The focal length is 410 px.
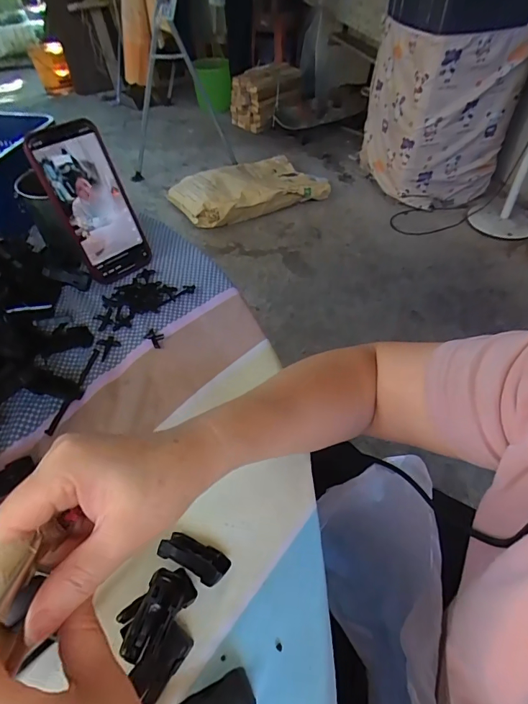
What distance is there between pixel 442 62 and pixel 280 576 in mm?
2261

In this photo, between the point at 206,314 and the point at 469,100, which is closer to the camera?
the point at 206,314

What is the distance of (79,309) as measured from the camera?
0.44 meters

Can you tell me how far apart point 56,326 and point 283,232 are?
182.8cm

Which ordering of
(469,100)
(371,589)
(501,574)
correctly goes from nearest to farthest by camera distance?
(501,574)
(371,589)
(469,100)

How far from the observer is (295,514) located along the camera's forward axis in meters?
0.30

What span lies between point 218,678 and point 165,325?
0.30 metres

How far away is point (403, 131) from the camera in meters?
2.05

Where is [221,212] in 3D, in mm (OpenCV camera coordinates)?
(-208, -677, 1981)

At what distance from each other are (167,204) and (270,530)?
2322 mm

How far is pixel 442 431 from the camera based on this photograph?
0.980 feet

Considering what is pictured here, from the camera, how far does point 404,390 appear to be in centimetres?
31.5

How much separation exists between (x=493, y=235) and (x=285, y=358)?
1.45 metres

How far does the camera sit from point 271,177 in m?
2.33

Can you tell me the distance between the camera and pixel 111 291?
466mm

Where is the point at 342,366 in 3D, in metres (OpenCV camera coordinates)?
(0.066, 0.012, 0.344)

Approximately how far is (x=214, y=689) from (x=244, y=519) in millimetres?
97

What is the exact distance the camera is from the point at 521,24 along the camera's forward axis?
1.76m

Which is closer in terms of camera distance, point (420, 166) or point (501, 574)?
point (501, 574)

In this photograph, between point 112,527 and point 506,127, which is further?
point 506,127

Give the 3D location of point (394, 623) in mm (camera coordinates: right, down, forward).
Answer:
(157, 326, 489)

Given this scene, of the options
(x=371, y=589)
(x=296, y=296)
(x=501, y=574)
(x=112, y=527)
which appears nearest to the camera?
(x=112, y=527)

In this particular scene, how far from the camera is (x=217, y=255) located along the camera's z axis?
1949 mm
